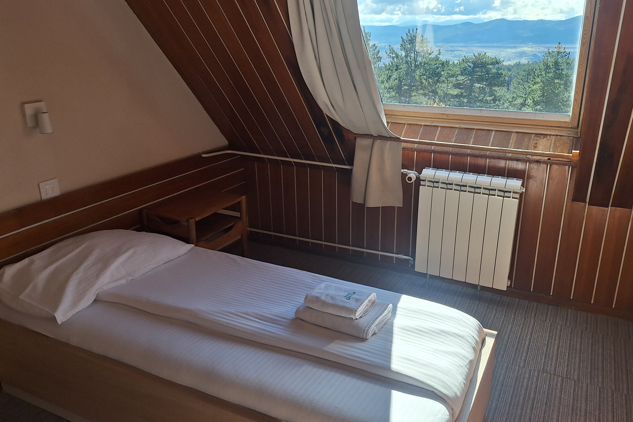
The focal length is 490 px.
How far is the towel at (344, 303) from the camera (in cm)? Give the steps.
Edge pixels: (309, 291), (372, 307)
True span ≈ 24.8 cm
Span in the image = √((372 − 309)² + (307 − 291)²) = 65 px
Distance = focal length × true span ÷ span in the image = 490 × 24.8 ÷ 65 = 187.0 cm
